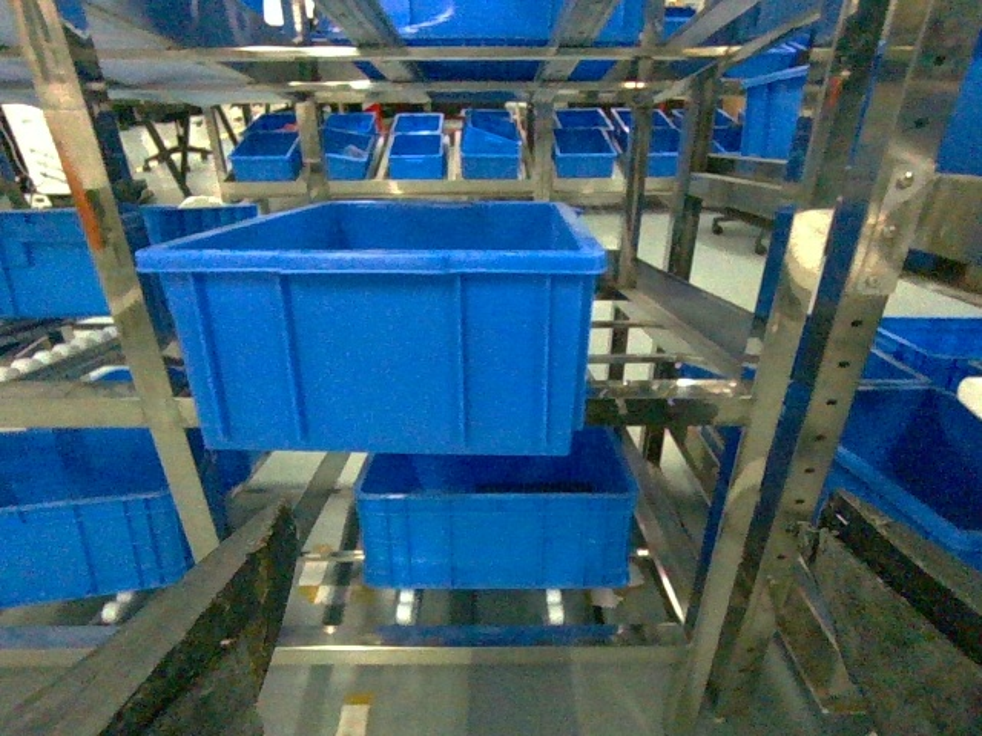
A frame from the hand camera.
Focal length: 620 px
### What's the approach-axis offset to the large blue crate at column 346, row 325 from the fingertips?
About 35.8 cm along the axis.

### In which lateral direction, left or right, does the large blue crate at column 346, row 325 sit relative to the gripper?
Left, judging by the image.

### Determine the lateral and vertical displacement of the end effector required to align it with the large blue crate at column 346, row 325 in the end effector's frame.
Move 12.8 cm to the left and 13.4 cm down.

